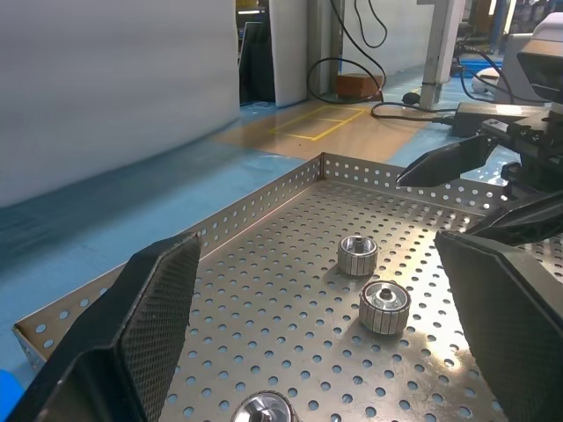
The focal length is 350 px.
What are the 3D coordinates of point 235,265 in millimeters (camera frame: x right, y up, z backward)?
(-46, -52, -343)

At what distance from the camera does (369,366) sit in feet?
0.76

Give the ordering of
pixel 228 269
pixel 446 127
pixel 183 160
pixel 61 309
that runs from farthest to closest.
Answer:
pixel 446 127 > pixel 183 160 > pixel 228 269 > pixel 61 309

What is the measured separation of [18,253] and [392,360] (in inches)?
15.38

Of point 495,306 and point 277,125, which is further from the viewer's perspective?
point 277,125

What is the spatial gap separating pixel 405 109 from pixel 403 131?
21.7 centimetres

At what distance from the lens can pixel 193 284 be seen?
0.09 m

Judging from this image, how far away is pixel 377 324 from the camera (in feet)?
0.80

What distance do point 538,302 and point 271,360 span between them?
205mm

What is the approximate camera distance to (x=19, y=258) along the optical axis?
362 millimetres

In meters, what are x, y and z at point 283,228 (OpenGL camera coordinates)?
(0.002, -0.018, -0.400)

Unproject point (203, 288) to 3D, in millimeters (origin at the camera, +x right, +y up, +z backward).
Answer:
(-71, -69, -312)

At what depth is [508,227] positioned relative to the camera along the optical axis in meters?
0.19

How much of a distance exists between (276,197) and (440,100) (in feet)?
2.39

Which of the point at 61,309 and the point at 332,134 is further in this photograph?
the point at 332,134

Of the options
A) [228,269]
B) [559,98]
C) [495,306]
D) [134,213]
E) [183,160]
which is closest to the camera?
[495,306]

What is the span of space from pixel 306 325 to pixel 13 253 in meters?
0.33

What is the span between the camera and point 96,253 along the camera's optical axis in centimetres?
36.3

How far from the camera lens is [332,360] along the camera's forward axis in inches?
9.36

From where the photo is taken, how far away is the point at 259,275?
32.6 centimetres

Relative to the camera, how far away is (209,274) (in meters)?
0.33

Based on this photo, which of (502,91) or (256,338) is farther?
(502,91)

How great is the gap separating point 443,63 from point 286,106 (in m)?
0.41
